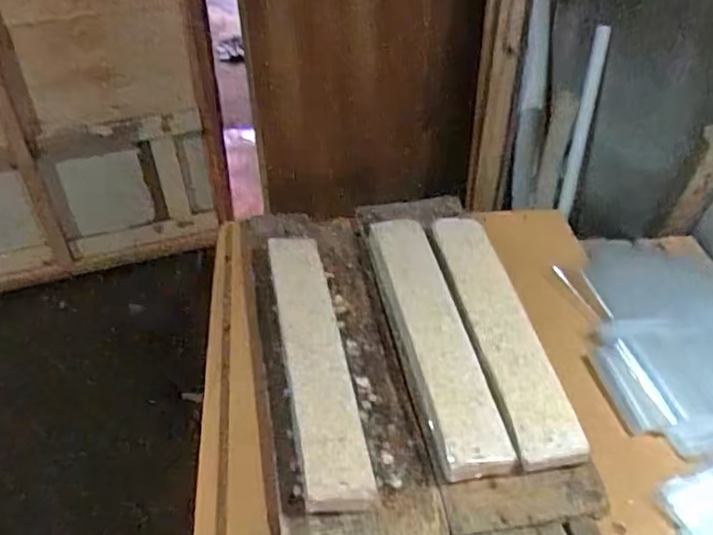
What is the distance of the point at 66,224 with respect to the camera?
1914mm

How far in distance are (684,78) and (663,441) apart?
0.739 metres

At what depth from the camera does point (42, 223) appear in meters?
1.889

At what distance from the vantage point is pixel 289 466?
0.640m

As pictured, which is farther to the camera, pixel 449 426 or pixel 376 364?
pixel 376 364

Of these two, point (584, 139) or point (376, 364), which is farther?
point (584, 139)

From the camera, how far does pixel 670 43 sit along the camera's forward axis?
113.6cm

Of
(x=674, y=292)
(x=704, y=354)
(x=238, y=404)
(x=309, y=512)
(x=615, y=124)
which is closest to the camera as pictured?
(x=309, y=512)

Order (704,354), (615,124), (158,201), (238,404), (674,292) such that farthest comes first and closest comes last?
(158,201) → (615,124) → (674,292) → (704,354) → (238,404)

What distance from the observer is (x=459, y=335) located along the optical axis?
2.414 feet

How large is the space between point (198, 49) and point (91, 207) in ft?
1.857

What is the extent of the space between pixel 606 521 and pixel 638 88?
0.888 metres

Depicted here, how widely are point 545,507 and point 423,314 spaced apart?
24.3cm

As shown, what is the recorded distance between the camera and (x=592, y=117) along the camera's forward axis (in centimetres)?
133.6

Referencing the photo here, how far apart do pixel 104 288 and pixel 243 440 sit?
4.892 feet

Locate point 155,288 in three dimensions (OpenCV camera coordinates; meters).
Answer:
(-0.638, 0.068, 2.051)

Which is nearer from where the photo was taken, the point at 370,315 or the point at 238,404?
the point at 238,404

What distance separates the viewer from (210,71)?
184.0 cm

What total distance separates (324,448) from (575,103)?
1074mm

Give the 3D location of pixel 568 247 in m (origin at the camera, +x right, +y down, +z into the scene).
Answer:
(0.313, -0.030, 0.959)

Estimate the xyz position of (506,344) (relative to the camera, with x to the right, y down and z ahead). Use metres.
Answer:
(0.168, 0.086, 0.725)

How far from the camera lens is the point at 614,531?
61.9 cm

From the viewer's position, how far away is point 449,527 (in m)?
0.600
